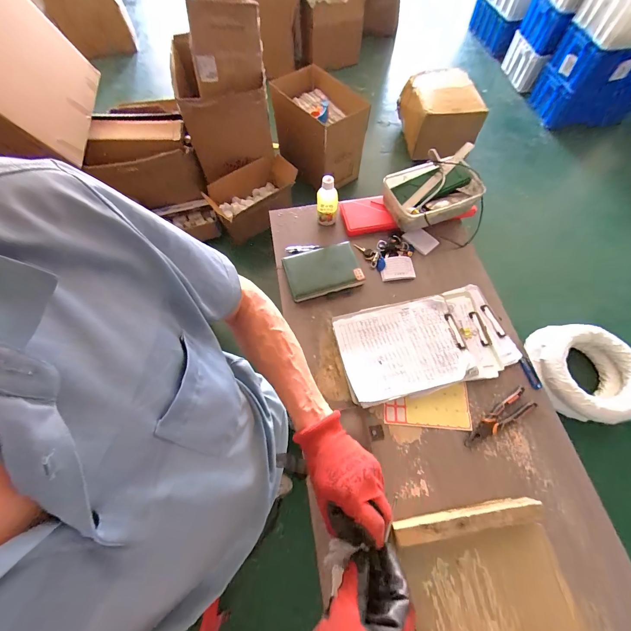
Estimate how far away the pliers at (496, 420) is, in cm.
65.3
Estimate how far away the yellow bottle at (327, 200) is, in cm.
85.2
